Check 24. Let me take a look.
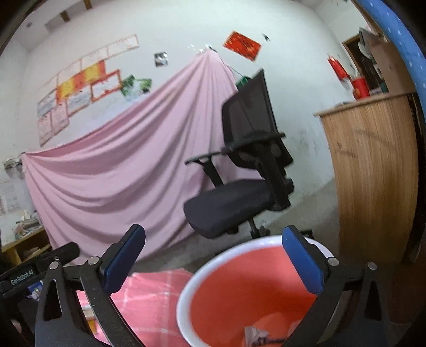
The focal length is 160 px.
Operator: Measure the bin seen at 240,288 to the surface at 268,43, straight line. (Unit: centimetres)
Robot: 198.3 centimetres
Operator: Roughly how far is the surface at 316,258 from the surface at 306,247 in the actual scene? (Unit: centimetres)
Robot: 1.0 centimetres
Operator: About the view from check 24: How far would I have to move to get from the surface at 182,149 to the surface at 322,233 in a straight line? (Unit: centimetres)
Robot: 108.3 centimetres
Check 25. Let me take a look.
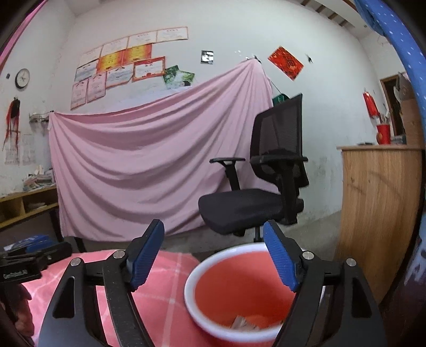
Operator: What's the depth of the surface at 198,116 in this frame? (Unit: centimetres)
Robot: 108.8 centimetres
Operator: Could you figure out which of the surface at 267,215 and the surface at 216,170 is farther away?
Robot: The surface at 216,170
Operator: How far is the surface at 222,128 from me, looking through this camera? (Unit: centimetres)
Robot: 111.3 centimetres
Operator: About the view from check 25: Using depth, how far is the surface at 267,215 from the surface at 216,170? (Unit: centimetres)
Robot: 59.8 centimetres
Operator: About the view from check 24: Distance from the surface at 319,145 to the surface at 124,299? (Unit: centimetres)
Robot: 180.1 centimetres
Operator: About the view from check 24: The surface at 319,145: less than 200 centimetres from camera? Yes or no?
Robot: Yes
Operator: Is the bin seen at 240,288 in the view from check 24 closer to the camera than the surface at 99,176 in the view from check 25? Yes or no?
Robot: Yes
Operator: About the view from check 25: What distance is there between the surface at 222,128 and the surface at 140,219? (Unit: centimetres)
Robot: 86.4 centimetres
